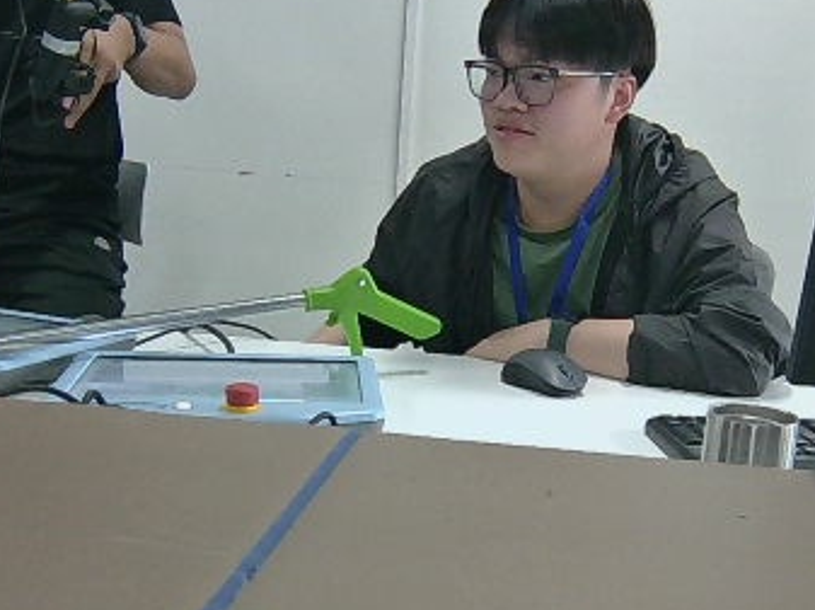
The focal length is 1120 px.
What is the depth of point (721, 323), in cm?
126.0
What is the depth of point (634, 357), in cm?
127.8
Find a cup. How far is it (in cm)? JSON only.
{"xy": [746, 436], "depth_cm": 70.4}
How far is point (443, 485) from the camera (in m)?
0.60
